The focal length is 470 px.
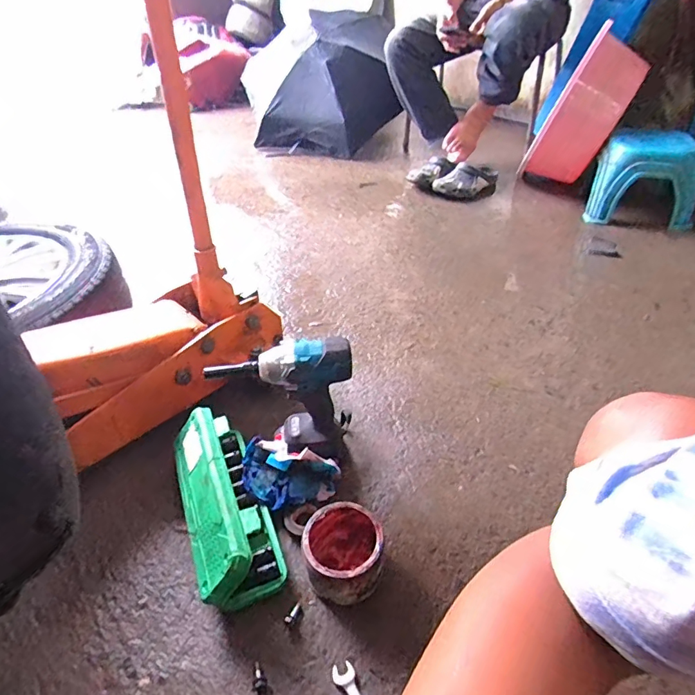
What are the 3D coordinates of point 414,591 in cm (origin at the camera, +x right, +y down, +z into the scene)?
(8.9, 32.3, 62.5)

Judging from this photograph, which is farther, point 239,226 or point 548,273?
point 239,226

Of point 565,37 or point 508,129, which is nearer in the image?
point 565,37

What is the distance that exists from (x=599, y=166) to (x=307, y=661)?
4.859ft

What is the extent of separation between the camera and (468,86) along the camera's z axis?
2.23 meters

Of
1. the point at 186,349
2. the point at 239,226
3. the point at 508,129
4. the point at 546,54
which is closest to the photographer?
the point at 186,349

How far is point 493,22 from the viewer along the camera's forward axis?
55.00 inches

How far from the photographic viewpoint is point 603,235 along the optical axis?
4.366ft

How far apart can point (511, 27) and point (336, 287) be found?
3.050 feet

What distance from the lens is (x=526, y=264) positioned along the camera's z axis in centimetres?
127.7

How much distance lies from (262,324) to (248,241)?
0.60 m

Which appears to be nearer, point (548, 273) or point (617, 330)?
point (617, 330)

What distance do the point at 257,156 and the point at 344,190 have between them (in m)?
0.50

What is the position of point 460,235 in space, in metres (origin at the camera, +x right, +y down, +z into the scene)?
(0.331, -0.327, 1.384)

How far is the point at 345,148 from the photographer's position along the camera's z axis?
1.91 metres

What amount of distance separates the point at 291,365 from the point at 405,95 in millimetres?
1409

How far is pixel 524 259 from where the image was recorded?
1299 millimetres

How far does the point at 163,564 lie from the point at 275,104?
182.3 centimetres

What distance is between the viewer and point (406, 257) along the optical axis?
128.4 cm

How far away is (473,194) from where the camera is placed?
5.317 ft

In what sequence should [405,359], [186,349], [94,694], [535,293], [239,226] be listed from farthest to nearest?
[239,226] > [535,293] > [405,359] > [186,349] > [94,694]

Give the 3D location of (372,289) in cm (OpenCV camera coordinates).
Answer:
(6.3, -14.4, 116.7)

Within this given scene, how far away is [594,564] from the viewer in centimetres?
25.1
